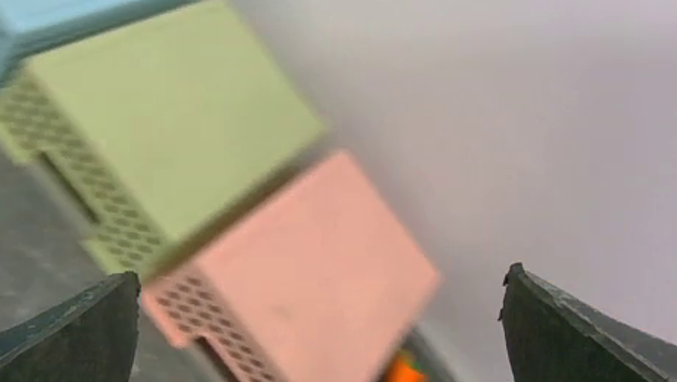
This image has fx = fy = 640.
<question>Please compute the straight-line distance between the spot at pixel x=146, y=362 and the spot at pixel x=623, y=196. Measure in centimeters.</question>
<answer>approx. 48.7 centimeters</answer>
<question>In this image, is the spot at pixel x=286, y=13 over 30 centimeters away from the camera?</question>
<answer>yes</answer>
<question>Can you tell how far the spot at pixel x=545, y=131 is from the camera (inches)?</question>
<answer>approx. 26.0 inches</answer>
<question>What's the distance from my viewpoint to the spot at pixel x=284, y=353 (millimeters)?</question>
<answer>approx. 530 millimeters</answer>
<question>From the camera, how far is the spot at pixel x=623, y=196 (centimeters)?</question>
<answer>approx. 64.8 centimeters</answer>
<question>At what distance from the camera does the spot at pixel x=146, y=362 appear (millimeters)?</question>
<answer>approx. 531 millimeters</answer>
